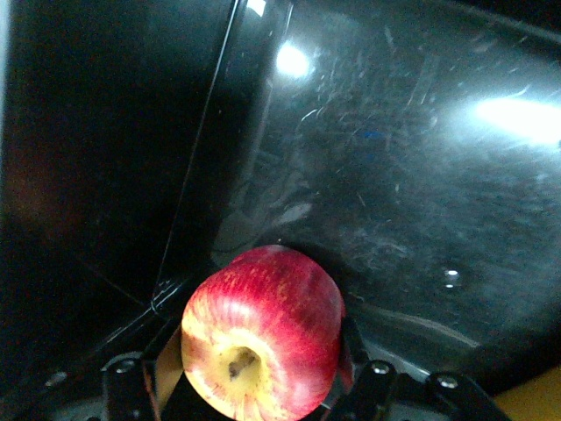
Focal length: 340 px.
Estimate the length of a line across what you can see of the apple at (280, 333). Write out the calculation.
Physical span ≈ 6.5 cm
Edge pixels: (182, 346), (340, 326)
Apparent span = √((340 - 182)² + (346 - 326)²) = 159 px
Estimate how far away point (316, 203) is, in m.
0.174
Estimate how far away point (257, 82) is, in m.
0.167
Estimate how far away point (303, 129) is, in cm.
16.6
